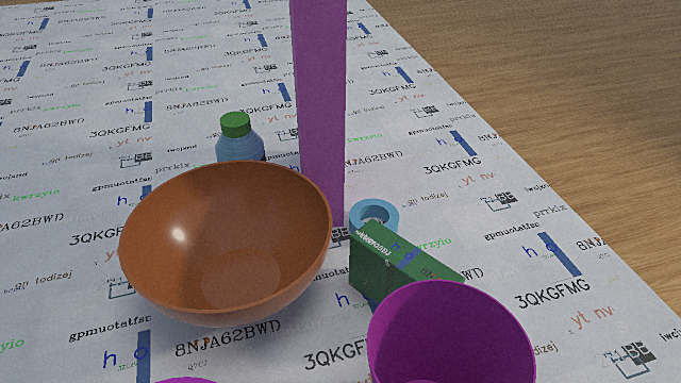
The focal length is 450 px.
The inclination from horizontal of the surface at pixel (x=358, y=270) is 90 deg.
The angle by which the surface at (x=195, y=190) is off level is 71 deg.
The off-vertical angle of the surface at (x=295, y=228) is 40 deg.
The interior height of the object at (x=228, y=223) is 73 mm.
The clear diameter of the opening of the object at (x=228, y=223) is 169 mm.
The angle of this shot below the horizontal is 42 deg.
